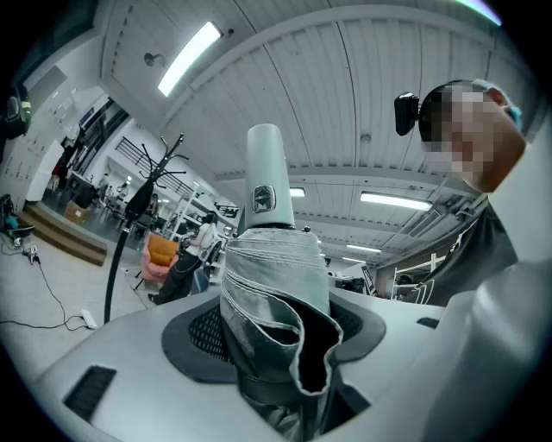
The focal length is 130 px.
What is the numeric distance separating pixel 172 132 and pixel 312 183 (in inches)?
138.42

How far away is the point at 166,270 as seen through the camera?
5.911 feet

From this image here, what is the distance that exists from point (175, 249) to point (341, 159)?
11.379 feet

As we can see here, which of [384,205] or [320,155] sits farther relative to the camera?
[384,205]

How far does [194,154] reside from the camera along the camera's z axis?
295.0cm

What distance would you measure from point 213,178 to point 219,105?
233.5 centimetres

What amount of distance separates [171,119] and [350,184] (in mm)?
3996

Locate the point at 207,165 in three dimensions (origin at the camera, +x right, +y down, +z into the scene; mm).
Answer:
(-1920, -1620, 3292)

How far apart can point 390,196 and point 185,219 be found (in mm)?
4124

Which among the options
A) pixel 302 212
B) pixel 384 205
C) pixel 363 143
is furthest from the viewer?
pixel 302 212

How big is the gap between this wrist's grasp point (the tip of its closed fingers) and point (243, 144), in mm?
2746

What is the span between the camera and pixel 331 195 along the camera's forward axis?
2.888m

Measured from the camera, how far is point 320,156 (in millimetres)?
2030

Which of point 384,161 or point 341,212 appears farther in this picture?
point 341,212

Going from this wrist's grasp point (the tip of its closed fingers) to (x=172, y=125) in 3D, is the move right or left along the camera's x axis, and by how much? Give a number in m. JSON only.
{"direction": "left", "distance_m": 2.303}

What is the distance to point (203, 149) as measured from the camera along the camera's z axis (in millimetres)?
2700

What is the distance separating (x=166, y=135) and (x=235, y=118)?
228.7 cm

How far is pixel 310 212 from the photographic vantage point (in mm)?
4060

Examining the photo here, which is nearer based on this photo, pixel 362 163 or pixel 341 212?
pixel 362 163

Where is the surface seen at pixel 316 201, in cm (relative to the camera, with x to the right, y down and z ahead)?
(111.1, -55.2, 335.1)

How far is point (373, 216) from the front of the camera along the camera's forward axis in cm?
302.1

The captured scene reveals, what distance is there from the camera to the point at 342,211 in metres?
3.362

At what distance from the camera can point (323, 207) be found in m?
3.506

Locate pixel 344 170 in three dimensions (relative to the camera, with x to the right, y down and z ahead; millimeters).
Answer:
(1205, -901, 2025)

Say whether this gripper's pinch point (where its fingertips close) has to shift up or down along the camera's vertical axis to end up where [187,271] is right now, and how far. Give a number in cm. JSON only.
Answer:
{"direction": "down", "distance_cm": 64.8}

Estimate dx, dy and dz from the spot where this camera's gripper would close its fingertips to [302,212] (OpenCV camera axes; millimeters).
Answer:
(891, -368, 4145)

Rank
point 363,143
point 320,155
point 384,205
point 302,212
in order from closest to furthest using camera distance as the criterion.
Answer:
point 363,143 < point 320,155 < point 384,205 < point 302,212
